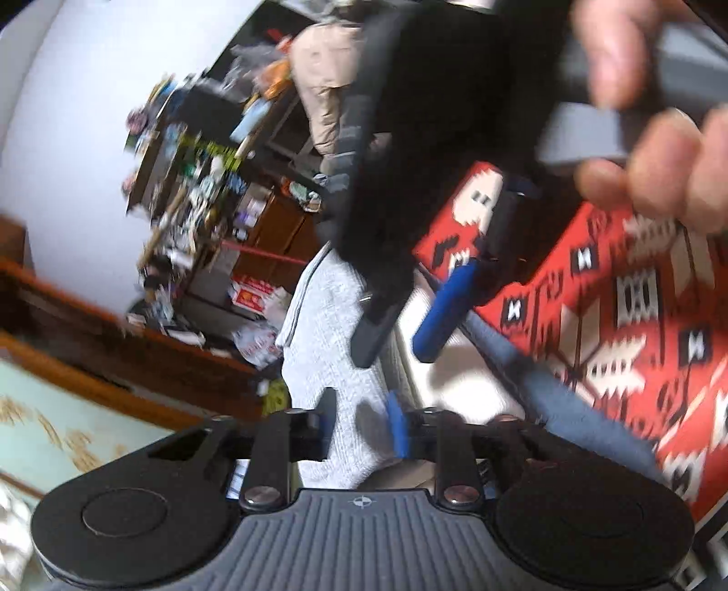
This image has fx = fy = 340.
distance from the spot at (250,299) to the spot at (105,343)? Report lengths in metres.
The distance from the spot at (250,299) to the spot at (105,343) is 1.22 meters.
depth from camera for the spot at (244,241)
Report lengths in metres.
The distance between the lens and the spot at (244,241) is 1.73 meters.
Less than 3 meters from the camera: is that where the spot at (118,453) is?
yes
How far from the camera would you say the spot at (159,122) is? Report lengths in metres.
From the viewpoint of this photo, the spot at (159,122) is 1.32 meters away.
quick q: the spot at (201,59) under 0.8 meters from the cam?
no
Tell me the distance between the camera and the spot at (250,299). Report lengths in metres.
The estimated depth of the spot at (250,299) from the camera is 1.98 meters.
